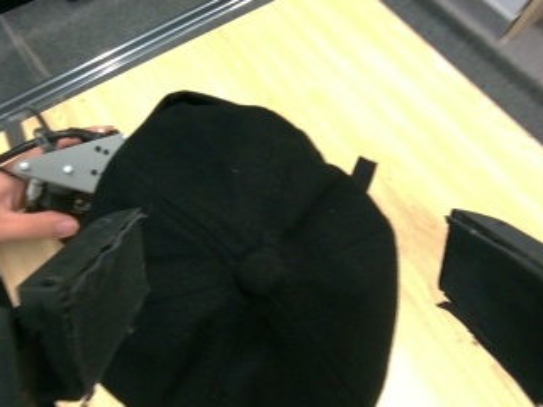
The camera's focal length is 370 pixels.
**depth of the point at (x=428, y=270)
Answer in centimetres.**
approx. 39.2cm

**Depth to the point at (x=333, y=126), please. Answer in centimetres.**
approx. 45.7cm

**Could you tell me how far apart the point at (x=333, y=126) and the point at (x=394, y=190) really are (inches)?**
approx. 4.2in

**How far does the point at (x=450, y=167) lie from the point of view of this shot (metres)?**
approx. 0.443m

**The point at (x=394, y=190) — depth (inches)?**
approx. 16.8in

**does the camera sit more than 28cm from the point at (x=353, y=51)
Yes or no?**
yes

